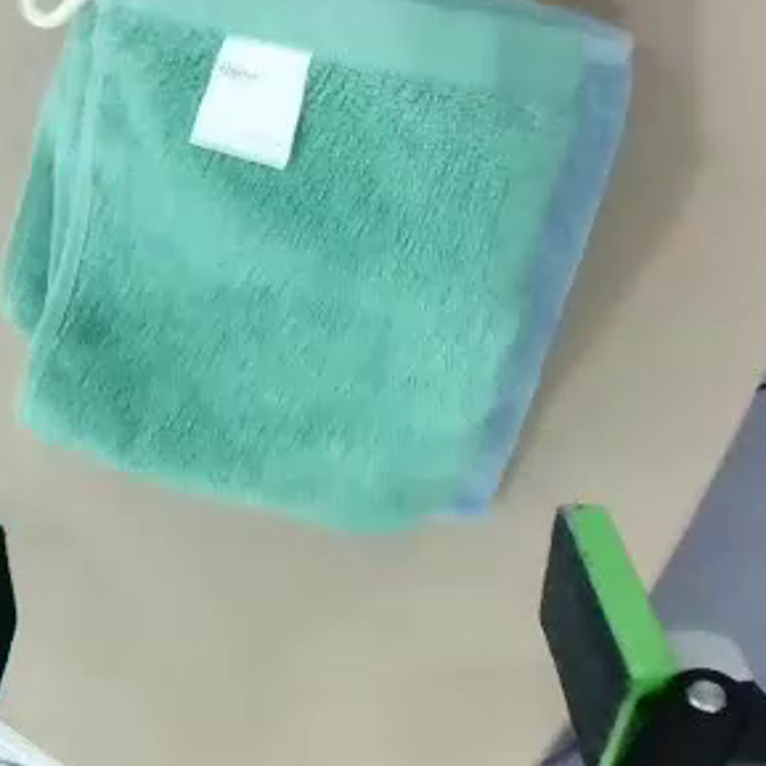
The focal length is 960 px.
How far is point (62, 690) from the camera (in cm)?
55.1
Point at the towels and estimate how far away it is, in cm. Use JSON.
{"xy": [308, 261], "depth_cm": 26.7}
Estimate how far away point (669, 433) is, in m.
0.292
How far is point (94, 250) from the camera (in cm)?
30.0
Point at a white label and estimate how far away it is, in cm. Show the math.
Position in the image: (253, 104)
Edges: (237, 158), (266, 42)
Span in pixels = √((266 − 237)² + (158 − 42)²) = 120 px
Real span ≈ 3.3 cm
Depth = focal length × real span ÷ span in pixels = 960 × 3.3 ÷ 120 = 26.4 cm
